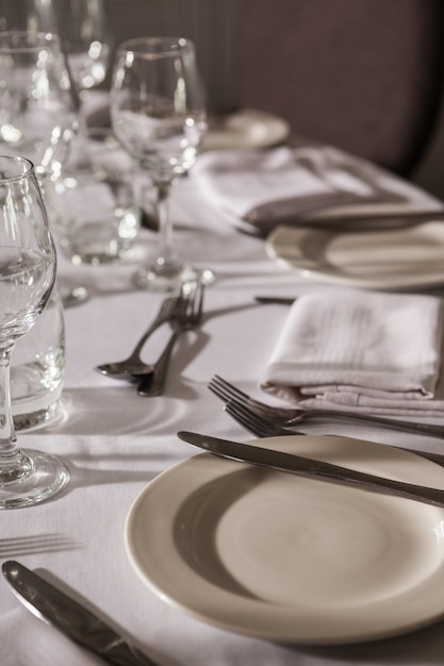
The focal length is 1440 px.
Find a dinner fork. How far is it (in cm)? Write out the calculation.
Position in the image: (178, 327)
Edge pixels: (145, 397), (202, 284)
Size in pixels = √((202 − 145)² + (397 − 284)²) = 127 px
True size ≈ 9.4 cm
Distance from the camera = focal length × true size ÷ size in pixels = 1440 × 9.4 ÷ 127 = 106.6 cm
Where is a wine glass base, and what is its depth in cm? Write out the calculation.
Position in the image: (170, 278)
Edge pixels: (133, 280), (213, 275)
Size in pixels = √((213 − 133)² + (280 − 275)²) = 80 px
True size ≈ 6.4 cm
Distance from the camera = focal length × true size ÷ size in pixels = 1440 × 6.4 ÷ 80 = 115.2 cm
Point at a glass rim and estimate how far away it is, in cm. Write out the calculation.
Position in the image: (158, 42)
Edge pixels: (117, 47), (194, 46)
Size in pixels = √((194 − 117)² + (47 − 46)²) = 77 px
True size ≈ 6.0 cm
Distance from the camera = focal length × true size ÷ size in pixels = 1440 × 6.0 ÷ 77 = 112.2 cm
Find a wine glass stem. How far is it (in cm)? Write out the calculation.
Position in the image: (165, 225)
Edge pixels: (162, 181), (166, 267)
Size in pixels = √((166 − 162)² + (267 − 181)²) = 86 px
True size ≈ 7.0 cm
Distance from the camera = focal length × true size ÷ size in pixels = 1440 × 7.0 ÷ 86 = 117.2 cm
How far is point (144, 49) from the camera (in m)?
1.12
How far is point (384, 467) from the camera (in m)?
0.87
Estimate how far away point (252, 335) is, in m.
1.06
